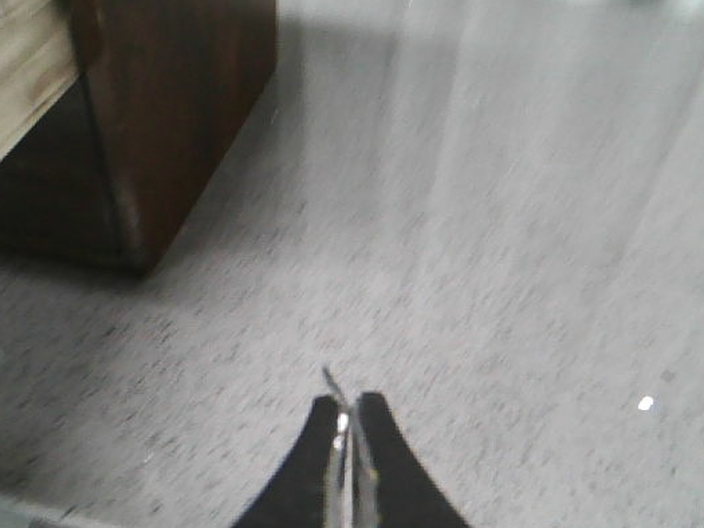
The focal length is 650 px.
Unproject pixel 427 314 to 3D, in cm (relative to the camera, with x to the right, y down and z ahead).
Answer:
(4.0, 2.7, 34.8)

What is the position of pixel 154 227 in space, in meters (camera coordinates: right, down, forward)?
(-0.104, -0.019, 0.346)

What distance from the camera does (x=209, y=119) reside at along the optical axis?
39.8 cm

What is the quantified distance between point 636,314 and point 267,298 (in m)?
0.199

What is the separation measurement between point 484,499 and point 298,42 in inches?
17.20

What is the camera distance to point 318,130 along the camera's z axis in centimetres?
47.6

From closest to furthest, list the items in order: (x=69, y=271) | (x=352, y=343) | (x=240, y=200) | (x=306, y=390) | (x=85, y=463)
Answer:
(x=85, y=463) → (x=306, y=390) → (x=352, y=343) → (x=69, y=271) → (x=240, y=200)

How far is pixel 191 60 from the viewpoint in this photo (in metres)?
0.351

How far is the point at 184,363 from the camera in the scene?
0.315 metres

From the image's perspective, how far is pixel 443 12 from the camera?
25.43 inches

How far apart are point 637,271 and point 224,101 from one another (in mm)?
272

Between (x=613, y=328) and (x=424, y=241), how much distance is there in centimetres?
11.5

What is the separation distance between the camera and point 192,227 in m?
0.387

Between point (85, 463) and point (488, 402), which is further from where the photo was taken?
point (488, 402)

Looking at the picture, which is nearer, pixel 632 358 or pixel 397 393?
pixel 397 393

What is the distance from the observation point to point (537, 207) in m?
0.423

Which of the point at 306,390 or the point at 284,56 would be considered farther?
the point at 284,56

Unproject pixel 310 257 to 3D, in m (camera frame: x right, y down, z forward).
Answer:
(-0.024, -0.003, 0.375)

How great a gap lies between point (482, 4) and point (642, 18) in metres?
0.161

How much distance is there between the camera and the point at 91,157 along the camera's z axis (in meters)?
0.304

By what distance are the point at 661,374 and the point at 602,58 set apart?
363 mm

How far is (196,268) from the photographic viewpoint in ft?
1.187

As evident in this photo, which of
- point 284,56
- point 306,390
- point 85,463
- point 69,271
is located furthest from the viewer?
point 284,56
